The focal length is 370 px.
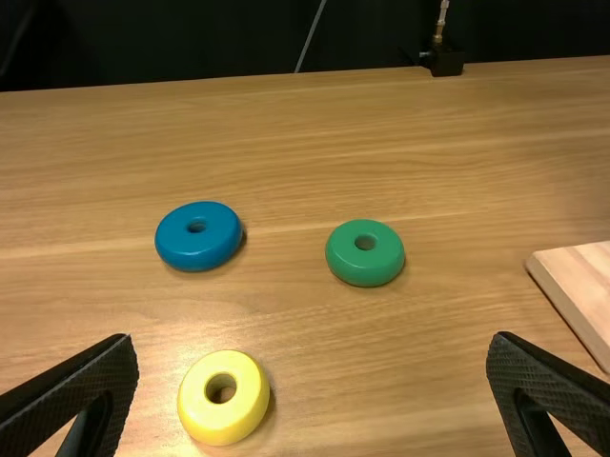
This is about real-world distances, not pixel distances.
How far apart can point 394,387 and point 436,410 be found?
2.4 centimetres

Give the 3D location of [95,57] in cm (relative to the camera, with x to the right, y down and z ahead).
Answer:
(-32.9, -26.2, 57.2)

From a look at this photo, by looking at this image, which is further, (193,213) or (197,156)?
(197,156)

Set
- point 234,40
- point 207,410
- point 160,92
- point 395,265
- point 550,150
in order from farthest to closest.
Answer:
point 234,40, point 160,92, point 550,150, point 395,265, point 207,410

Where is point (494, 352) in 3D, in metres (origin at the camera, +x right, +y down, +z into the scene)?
(0.040, 0.027, 0.079)

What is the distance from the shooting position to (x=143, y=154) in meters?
0.407

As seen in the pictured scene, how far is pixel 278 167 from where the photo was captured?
0.382m

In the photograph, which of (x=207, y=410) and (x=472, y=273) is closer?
(x=207, y=410)

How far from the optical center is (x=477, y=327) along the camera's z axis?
23.9cm

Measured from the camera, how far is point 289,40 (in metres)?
0.580

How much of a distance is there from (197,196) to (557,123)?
0.423 m

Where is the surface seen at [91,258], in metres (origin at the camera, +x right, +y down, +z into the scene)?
(-0.170, 0.025, 0.291)

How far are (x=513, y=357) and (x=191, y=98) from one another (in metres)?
0.523

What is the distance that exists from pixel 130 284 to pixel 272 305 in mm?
107

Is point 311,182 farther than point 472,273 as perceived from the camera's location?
Yes

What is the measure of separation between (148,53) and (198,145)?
26.7 centimetres

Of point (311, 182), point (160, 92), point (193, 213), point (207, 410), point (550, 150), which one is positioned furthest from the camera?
point (160, 92)

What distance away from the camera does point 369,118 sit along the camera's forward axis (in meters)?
0.458

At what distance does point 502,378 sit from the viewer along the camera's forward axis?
75 millimetres

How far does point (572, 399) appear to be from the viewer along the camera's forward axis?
0.060m

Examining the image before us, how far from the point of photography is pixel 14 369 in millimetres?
224

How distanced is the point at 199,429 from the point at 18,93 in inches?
23.22

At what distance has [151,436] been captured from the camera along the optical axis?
0.194m
